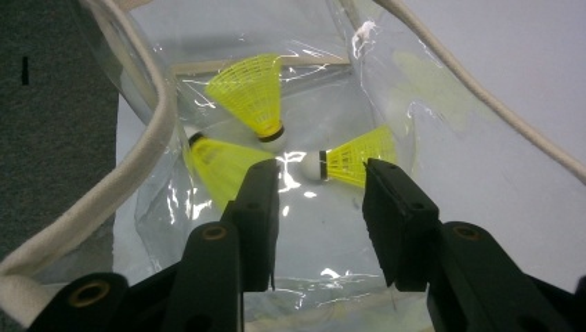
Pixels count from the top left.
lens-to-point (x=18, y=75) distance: 93 cm
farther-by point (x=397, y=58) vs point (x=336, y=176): 8 cm
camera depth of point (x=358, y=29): 34 cm
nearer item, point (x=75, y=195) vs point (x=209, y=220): point (x=209, y=220)
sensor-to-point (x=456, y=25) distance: 37 cm
